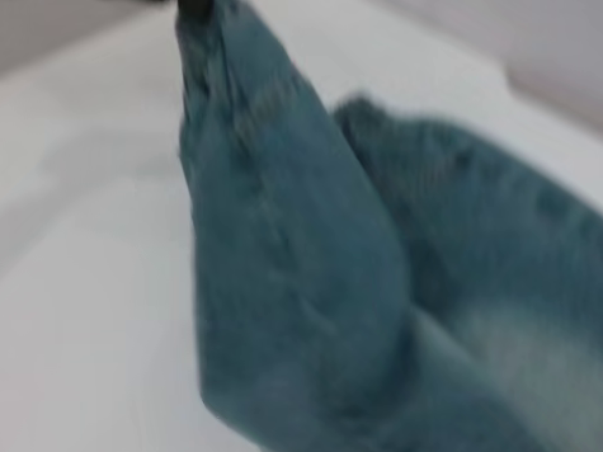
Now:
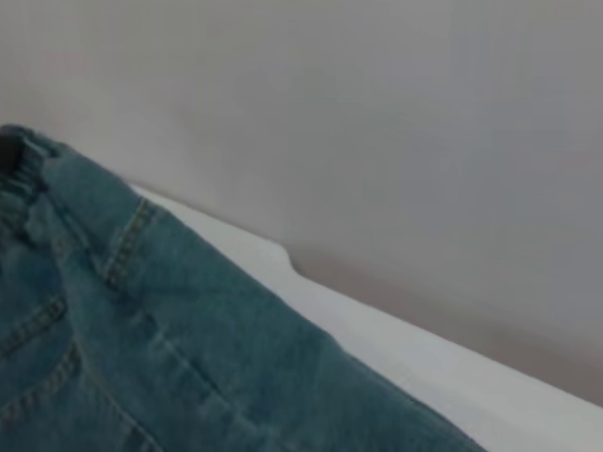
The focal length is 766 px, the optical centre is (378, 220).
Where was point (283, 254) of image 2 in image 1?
[502, 75]
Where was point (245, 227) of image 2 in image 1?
[459, 49]
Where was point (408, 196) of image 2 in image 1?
out of view
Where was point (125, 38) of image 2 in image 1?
out of view
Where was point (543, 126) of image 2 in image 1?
out of view
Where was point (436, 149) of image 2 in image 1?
out of view
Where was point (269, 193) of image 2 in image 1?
[489, 16]
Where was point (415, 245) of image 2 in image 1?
out of view
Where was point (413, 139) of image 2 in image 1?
out of view
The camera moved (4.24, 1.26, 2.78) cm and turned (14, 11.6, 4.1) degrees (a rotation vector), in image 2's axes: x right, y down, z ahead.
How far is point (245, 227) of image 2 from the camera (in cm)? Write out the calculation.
In image 1: (459, 49)
Lens distortion: small
With the camera's turn undone = (459, 49) rotated by (-14, -11.6, -4.1) degrees = (297, 240)
Shift in x = 297 - 245 = 52 px
Pixels from centre = 297 - 378 = -81 px
Depth = (focal length * move right - pixels from centre * move ahead) / shift = (766 * 4.24 - (-81) * 2.78) / 52 = (3247.84 - (-225.18)) / 52 = 3473.02 / 52 = 66.8 cm
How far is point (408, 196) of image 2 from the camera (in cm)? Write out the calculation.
In image 1: out of view, so can't triangulate
Depth by eye ≈ 51.2 cm
